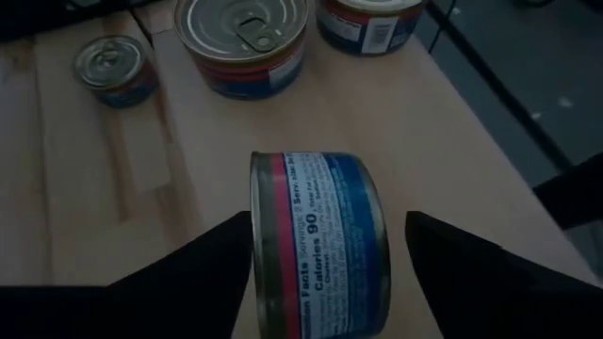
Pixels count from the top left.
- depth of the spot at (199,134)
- 20.6 centimetres.
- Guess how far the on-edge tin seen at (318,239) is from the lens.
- 9.7 centimetres.
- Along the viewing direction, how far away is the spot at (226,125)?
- 20.9 centimetres.
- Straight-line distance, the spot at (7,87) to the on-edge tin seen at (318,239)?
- 51.9 centimetres.
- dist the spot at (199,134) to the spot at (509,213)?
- 20.2 centimetres.
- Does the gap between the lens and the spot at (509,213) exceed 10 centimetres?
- Yes.
